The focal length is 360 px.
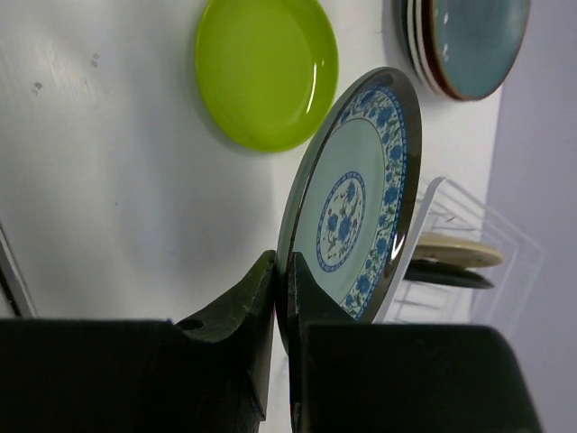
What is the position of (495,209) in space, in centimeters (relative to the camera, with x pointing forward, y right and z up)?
(66.5, 37.7, 0.8)

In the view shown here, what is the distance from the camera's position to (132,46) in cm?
25.8

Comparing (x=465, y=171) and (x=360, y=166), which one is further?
(x=465, y=171)

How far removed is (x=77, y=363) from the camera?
0.103 feet

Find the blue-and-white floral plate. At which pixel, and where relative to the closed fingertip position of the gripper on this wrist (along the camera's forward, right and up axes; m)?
[355, 194], offset (0.045, 0.038, 0.030)

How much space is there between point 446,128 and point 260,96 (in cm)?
33.0

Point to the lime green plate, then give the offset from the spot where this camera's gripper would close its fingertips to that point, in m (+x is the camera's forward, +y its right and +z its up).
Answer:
[266,68], offset (0.173, -0.022, 0.152)

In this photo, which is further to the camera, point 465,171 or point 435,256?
point 465,171

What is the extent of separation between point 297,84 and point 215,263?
0.195 meters

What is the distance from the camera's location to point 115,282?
11.72 inches

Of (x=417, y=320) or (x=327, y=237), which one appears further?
(x=417, y=320)

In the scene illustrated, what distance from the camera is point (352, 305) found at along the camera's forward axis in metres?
0.220

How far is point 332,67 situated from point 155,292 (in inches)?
10.87

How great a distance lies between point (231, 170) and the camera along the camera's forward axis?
334 millimetres

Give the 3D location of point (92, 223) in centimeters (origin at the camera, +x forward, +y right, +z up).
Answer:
(27.4, -15.9, -0.7)

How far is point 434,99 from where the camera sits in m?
0.491

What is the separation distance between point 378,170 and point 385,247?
0.185ft

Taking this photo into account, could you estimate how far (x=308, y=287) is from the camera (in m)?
0.101

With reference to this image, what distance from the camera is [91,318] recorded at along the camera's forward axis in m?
0.293
